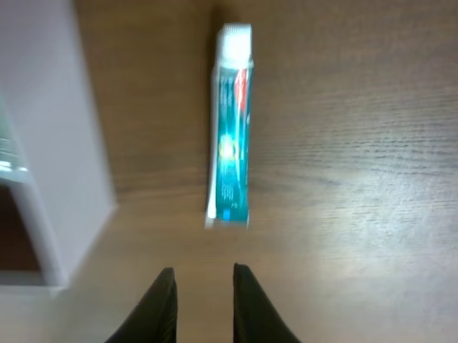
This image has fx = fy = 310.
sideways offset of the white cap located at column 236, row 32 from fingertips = Right 2.4 centimetres.
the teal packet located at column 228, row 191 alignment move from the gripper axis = Right 2.4 centimetres / down 4.6 centimetres.
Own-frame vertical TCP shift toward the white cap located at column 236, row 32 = Up.
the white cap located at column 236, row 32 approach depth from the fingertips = 14.0 centimetres.
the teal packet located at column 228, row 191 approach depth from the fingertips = 14.3 centimetres.
